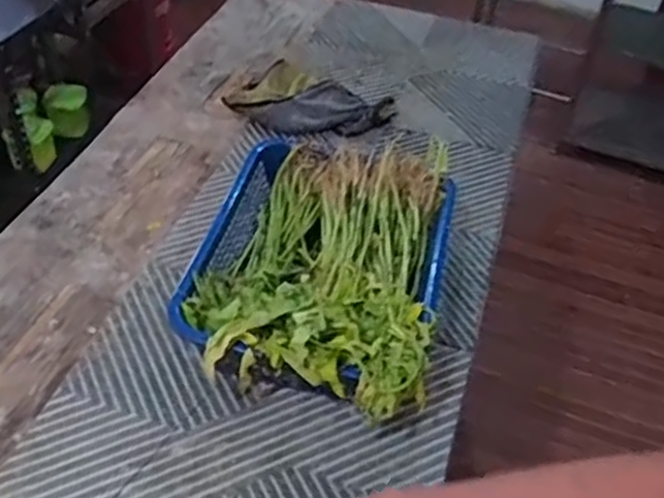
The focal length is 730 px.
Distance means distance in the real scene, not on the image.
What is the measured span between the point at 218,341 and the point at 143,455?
0.14 m

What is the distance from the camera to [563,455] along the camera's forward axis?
1957 millimetres

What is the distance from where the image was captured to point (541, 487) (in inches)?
19.29

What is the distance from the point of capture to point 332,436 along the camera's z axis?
72.7 centimetres

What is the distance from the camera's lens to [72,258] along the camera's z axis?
2.869 ft

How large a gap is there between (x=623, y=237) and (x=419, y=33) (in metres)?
1.54

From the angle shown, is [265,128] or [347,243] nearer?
[347,243]

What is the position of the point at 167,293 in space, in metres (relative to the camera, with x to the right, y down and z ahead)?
(-0.188, 0.052, 0.834)

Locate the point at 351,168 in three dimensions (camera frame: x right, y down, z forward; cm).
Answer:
(2.4, -9.8, 89.6)

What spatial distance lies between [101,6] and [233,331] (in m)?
1.75

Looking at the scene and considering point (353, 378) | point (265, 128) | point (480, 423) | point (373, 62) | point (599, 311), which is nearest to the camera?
point (353, 378)

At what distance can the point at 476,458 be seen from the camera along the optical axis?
5.972 ft

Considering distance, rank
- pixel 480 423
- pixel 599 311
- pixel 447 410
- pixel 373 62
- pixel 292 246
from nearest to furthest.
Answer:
pixel 447 410, pixel 292 246, pixel 373 62, pixel 480 423, pixel 599 311

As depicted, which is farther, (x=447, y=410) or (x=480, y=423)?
(x=480, y=423)

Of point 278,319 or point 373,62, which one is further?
point 373,62

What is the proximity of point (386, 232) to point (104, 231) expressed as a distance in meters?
0.35

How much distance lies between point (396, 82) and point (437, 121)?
0.326 ft

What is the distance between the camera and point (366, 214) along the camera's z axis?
84.8 cm

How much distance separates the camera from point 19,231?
0.91 meters

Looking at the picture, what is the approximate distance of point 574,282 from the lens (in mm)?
2310

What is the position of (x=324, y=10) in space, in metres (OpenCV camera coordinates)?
(-0.013, -0.414, 1.268)

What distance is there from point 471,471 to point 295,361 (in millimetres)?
1277

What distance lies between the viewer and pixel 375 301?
73.5 cm
